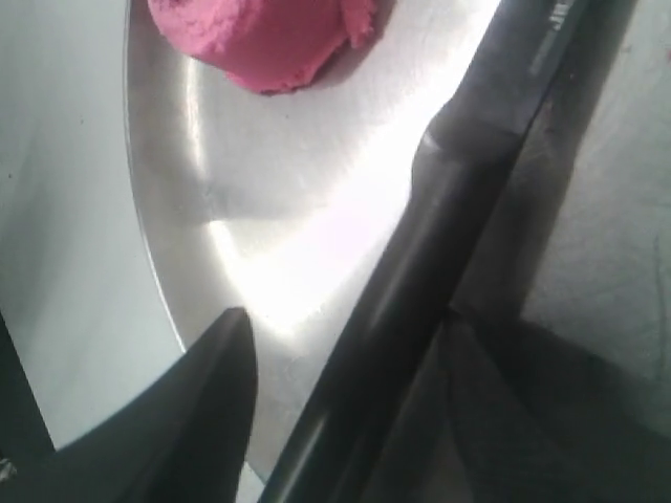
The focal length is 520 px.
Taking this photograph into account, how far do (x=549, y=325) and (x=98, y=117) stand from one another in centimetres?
21.4

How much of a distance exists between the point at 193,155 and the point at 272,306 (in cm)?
6.8

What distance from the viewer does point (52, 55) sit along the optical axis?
0.896 ft

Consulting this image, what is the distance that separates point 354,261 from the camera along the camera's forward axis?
0.151 meters

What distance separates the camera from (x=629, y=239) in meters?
0.109

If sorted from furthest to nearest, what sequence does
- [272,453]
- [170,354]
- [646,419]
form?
[170,354] > [272,453] > [646,419]

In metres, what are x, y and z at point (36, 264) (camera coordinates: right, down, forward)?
(-0.160, 0.021, 0.281)

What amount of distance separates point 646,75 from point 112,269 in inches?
8.33

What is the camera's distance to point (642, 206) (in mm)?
107

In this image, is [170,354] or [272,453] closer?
[272,453]

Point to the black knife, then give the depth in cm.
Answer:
[472, 157], 10.8 cm

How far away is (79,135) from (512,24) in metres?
0.216

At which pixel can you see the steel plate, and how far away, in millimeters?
(179, 210), 196 millimeters

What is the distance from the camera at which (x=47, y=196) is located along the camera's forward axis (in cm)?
27.3

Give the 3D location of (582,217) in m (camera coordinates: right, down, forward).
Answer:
(0.055, -0.002, 0.114)

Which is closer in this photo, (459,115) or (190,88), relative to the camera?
(459,115)

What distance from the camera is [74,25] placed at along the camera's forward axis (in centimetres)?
25.8

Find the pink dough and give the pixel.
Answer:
(274, 36)

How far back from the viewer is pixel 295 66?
156mm

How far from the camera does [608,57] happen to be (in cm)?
11.2
